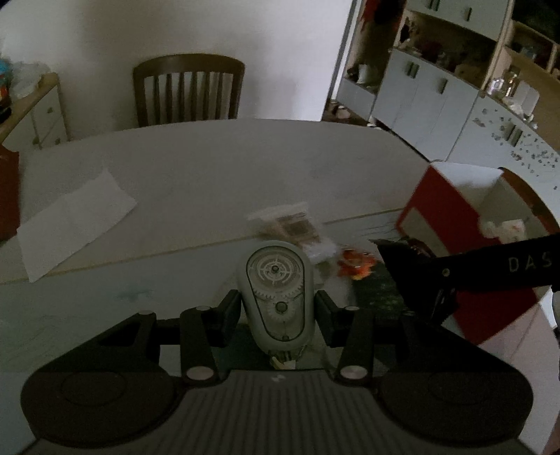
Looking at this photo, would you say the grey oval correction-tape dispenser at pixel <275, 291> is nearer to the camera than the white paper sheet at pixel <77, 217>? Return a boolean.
true

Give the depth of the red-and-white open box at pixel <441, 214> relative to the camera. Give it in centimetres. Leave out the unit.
26.5

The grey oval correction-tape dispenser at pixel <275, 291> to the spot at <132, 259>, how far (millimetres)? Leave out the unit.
171

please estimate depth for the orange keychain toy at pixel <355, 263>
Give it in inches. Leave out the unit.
10.5

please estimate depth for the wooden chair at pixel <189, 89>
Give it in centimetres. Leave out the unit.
94.2

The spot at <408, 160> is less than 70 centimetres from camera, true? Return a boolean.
true

